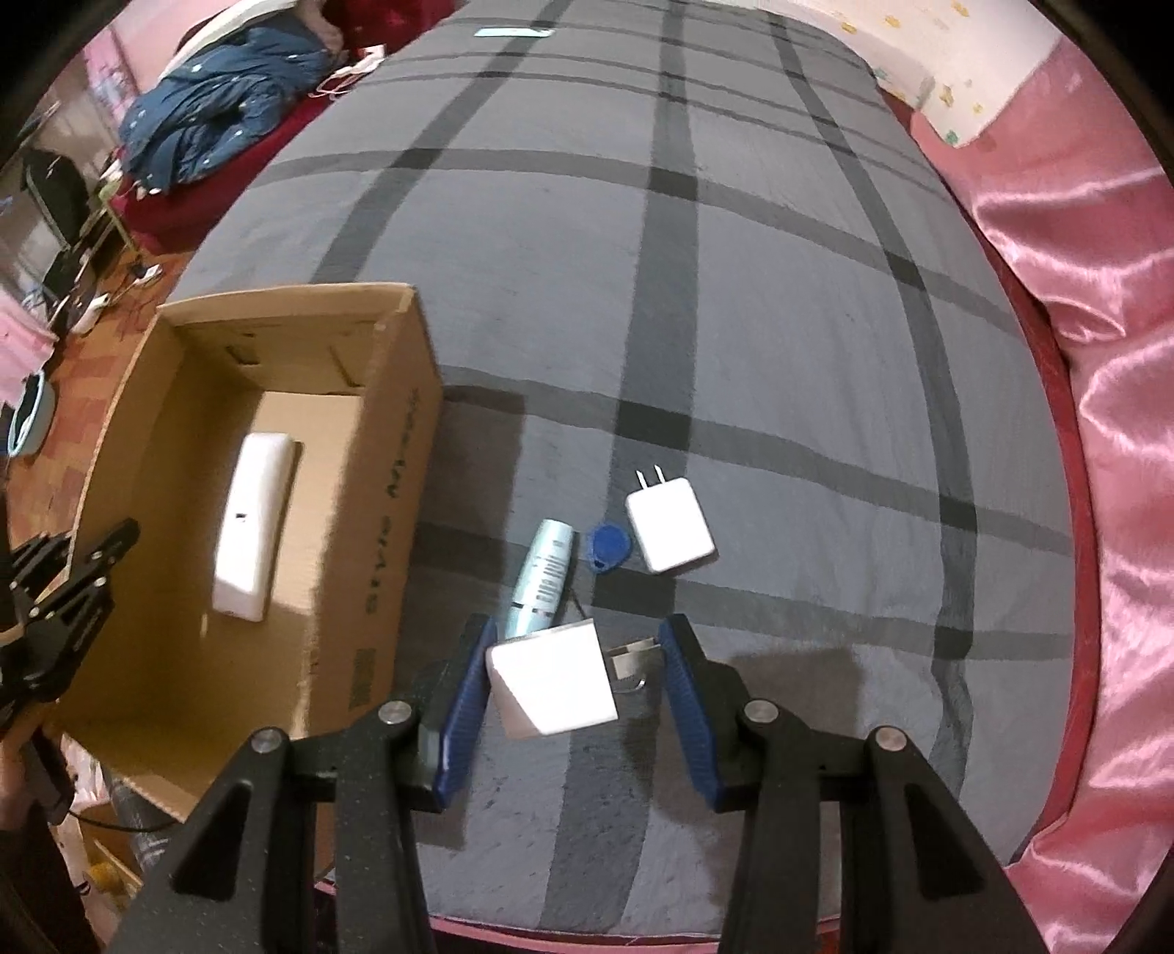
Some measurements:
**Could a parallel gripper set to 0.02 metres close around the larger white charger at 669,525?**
no

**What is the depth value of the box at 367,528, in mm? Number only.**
197

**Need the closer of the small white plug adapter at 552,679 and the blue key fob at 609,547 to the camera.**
small white plug adapter

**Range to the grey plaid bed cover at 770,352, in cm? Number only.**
33.3

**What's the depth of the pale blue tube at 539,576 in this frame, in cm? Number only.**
26.3

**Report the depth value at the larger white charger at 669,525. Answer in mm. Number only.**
274

